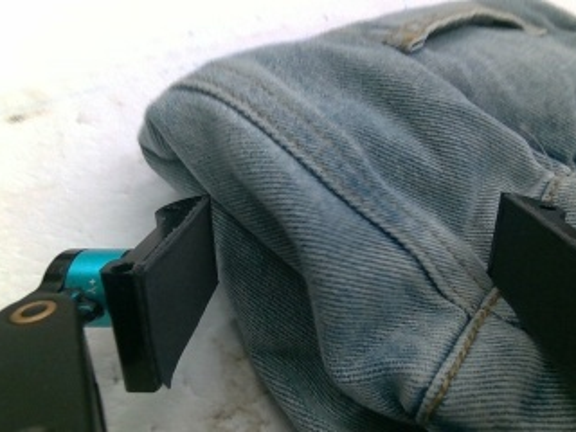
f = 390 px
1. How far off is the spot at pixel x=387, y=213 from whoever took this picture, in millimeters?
About 84 millimeters
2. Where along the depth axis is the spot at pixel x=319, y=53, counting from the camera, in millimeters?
About 102 millimeters
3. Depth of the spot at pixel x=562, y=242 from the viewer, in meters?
About 0.069 meters
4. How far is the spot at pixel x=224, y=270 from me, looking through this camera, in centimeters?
About 9.0 centimeters
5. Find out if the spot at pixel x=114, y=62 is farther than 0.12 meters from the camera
Yes
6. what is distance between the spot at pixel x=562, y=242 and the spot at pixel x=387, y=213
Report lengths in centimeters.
About 3.4 centimeters
